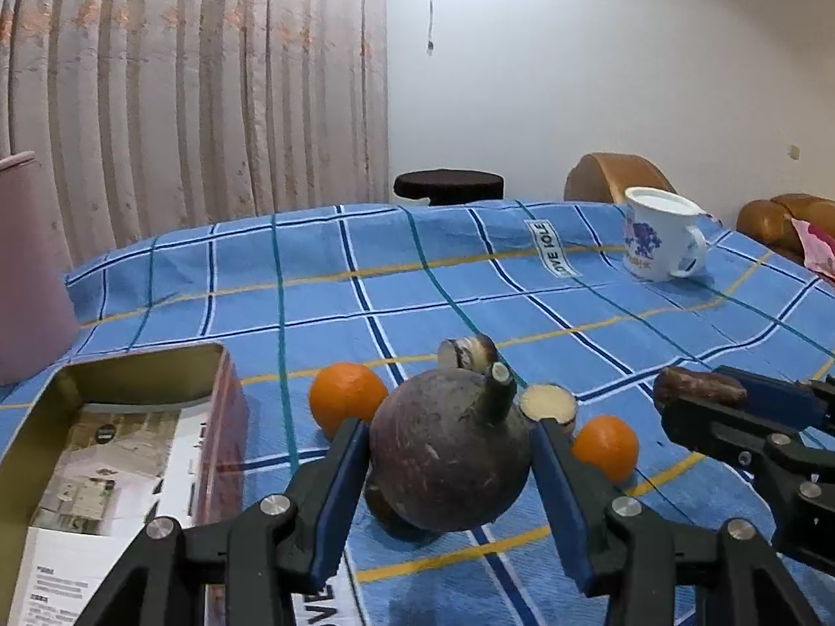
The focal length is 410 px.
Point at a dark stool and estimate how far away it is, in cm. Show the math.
Pixel: (437, 185)
Edges: (393, 187), (503, 187)
Size in the image = 503 - 393 = 110 px
Actual size ≈ 59.5 cm
Depth = focal length * actual size / size in the image = 410 * 59.5 / 110 = 221.8 cm
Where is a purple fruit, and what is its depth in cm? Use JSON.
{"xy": [448, 438], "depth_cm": 10.1}
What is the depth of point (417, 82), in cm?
232.4
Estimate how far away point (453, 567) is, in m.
0.152
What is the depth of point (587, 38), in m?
1.969
